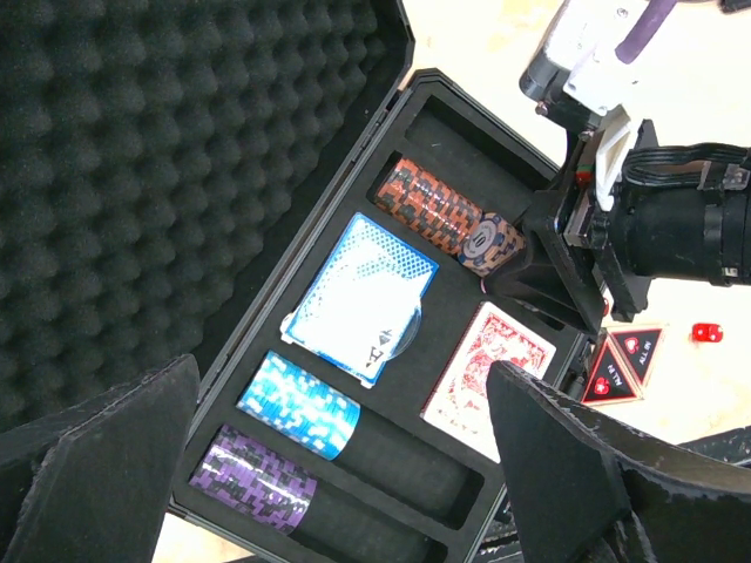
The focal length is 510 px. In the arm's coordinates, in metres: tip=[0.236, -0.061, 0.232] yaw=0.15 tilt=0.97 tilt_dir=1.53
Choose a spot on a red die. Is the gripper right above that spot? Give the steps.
Red die: pixel (706, 331)
Spot straight below the gripper: (279, 350)
Gap right in the image ≈ 0.393 m
Gap up in the image ≈ 0.013 m
Image right, in the arm's axes = (cos(yaw), sin(yaw)) = (cos(0.15), sin(0.15)) = (0.989, 0.149)
Image up, in the arm's axes = (-sin(yaw), cos(yaw)) = (-0.149, 0.989)
Move = gap right × image right + gap up × image up = 0.393 × (0.989, 0.149) + 0.013 × (-0.149, 0.989) = (0.387, 0.071) m
Target = tip + move = (0.236, -0.061) + (0.387, 0.071) = (0.623, 0.010) m
Length of the move = √(0.387² + 0.071²) = 0.393 m
Lined up (within 0.02 m)? 0.393 ≥ 0.02, so no
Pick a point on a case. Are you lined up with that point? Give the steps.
Case: pixel (410, 495)
Spot straight below the gripper: (279, 350)
Gap right in the image ≈ 0.096 m
Gap up in the image ≈ -0.101 m
Image right, in the arm's axes = (cos(yaw), sin(yaw)) = (cos(0.15), sin(0.15)) = (0.989, 0.149)
Image up, in the arm's axes = (-sin(yaw), cos(yaw)) = (-0.149, 0.989)
Move = gap right × image right + gap up × image up = 0.096 × (0.989, 0.149) + (-0.101) × (-0.149, 0.989) = (0.110, -0.086) m
Target = tip + move = (0.236, -0.061) + (0.110, -0.086) = (0.346, -0.147) m
Length of the move = √(0.110² + (-0.086)²) = 0.140 m
Lined up (within 0.02 m)? 0.140 ≥ 0.02, so no
